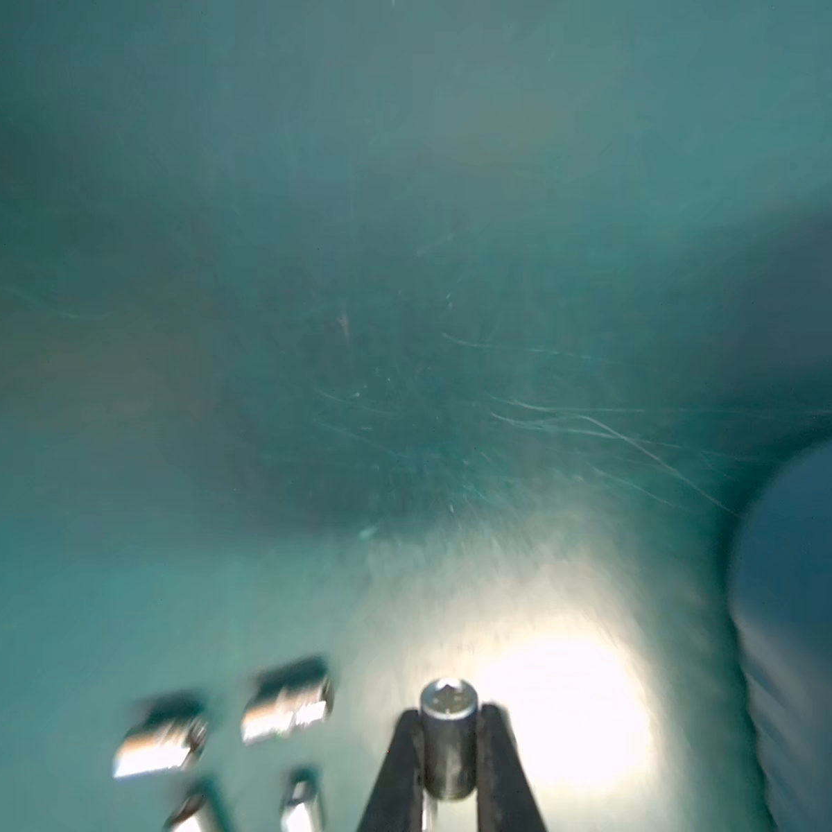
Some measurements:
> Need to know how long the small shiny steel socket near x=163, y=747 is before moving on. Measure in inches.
I make the small shiny steel socket near x=163, y=747 about 1.0 inches.
